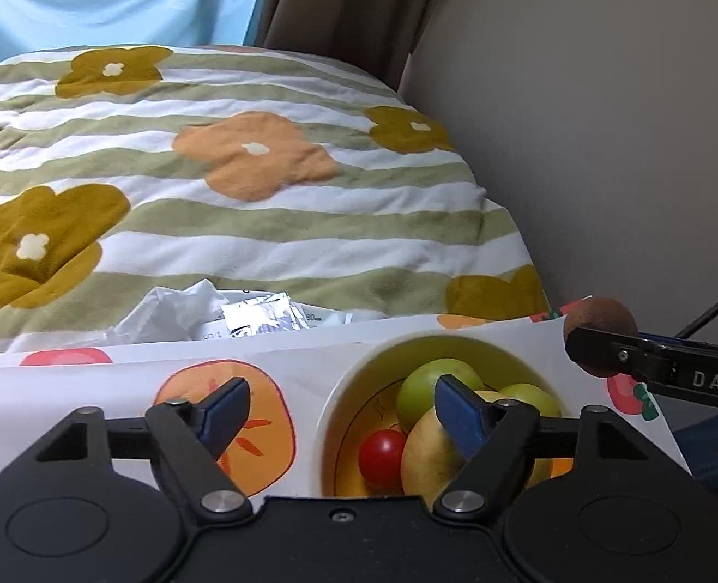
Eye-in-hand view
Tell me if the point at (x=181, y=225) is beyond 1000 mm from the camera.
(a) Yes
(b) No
b
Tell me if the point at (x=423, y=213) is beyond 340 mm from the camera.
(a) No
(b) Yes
b
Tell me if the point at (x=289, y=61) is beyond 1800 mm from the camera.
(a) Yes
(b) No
b
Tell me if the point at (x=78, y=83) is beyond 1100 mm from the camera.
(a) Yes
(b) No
b
